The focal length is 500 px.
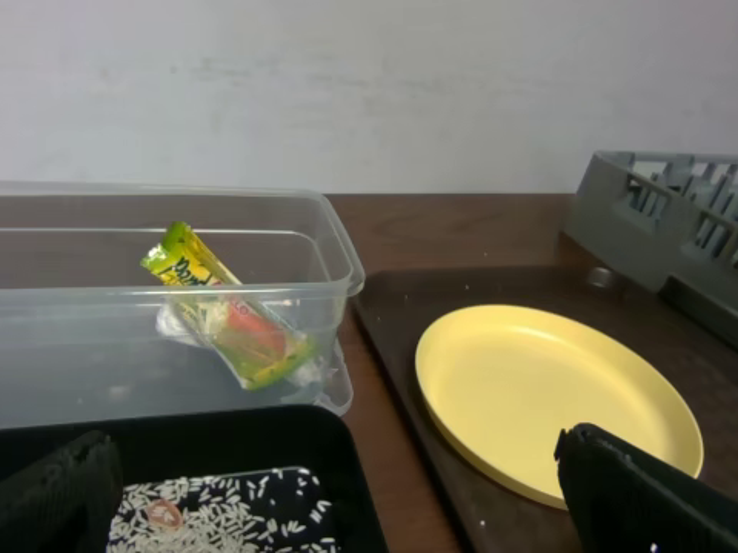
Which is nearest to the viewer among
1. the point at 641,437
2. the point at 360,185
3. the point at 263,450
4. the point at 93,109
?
the point at 263,450

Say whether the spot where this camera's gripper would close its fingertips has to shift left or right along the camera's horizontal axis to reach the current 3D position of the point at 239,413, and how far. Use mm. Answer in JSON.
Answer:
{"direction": "left", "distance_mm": 60}

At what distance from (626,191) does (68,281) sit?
0.545m

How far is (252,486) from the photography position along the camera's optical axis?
263mm

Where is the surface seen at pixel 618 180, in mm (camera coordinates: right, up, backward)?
(272, 105, -564)

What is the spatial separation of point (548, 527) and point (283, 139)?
1.535ft

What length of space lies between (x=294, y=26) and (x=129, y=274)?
0.324m

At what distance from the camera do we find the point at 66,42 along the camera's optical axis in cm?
45.7

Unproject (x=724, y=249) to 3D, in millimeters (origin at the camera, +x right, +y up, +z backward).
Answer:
(314, 24, -460)

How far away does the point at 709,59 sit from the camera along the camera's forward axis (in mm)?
729

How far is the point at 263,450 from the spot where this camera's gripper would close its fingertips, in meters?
0.191

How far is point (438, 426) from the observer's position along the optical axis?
0.314m

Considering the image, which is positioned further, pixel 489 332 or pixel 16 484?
pixel 489 332

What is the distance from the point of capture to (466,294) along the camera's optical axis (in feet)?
1.538

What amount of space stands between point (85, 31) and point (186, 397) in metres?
0.386

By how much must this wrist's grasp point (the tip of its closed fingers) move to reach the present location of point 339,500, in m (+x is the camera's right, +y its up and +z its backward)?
(-0.008, -0.082, -0.162)

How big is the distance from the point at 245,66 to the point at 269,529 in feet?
1.493

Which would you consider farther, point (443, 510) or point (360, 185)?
point (360, 185)

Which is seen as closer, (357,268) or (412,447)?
(357,268)

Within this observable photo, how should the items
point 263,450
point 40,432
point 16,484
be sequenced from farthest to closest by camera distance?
point 263,450 → point 40,432 → point 16,484

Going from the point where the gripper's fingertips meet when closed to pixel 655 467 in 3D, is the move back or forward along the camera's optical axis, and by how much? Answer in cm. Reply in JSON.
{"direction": "back", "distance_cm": 2.3}

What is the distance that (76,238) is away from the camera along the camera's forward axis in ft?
1.091

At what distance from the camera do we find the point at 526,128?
2.251 feet

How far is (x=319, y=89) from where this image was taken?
1.847 ft

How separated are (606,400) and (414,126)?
0.395 meters

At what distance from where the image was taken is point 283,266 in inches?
15.11

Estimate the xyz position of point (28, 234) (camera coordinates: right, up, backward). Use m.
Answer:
(-0.231, 0.029, -0.322)
